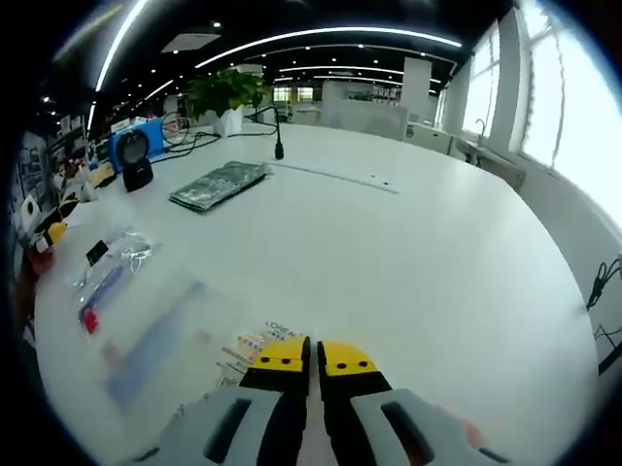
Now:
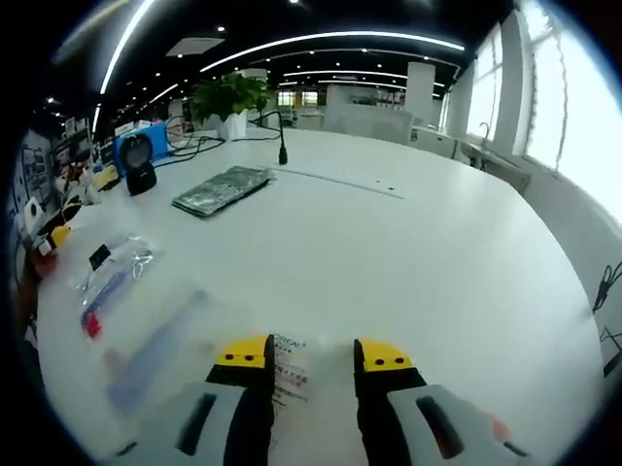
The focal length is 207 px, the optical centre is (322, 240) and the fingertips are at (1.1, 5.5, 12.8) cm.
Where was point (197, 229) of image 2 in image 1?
[194, 224]
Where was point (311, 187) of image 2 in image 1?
[307, 182]
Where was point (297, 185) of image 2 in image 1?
[294, 180]
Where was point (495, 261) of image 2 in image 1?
[489, 255]
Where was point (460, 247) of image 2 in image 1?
[455, 241]
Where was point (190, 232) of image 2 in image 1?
[186, 227]
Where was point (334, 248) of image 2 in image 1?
[331, 240]
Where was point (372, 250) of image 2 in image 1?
[369, 243]
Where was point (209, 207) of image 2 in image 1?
[206, 201]
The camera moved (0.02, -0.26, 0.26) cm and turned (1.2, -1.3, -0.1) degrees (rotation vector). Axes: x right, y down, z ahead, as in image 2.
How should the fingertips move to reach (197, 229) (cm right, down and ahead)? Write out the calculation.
Same point in image 1: (194, 224)
Lens distortion: too large to triangulate
Estimated depth ≈ 22.0 cm
Right of the camera ≈ -15.3 cm
Down from the camera ≈ -1.3 cm
Offset = (right, down, depth) - fingertips = (-15.3, -1.3, 22.0) - (1.1, 5.5, 12.8) = (-16.4, -6.8, 9.2) cm
Between the fingers? no
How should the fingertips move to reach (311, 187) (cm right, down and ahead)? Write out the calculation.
Same point in image 1: (307, 182)
Lens distortion: small
Without the rotation = (307, 182) rotated by (-1.2, 1.3, 0.1) degrees = (312, 187)
Shift in x = 312 - 311 = 1 px, too small to triangulate
Estimated depth ≈ 32.3 cm
Right of the camera ≈ -1.8 cm
Down from the camera ≈ -8.4 cm
Offset = (right, down, depth) - fingertips = (-1.8, -8.4, 32.3) - (1.1, 5.5, 12.8) = (-2.9, -13.9, 19.5) cm
Between the fingers? no
